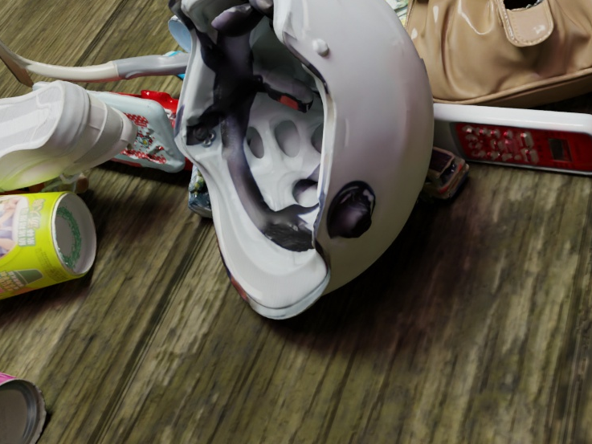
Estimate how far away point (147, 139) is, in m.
0.710
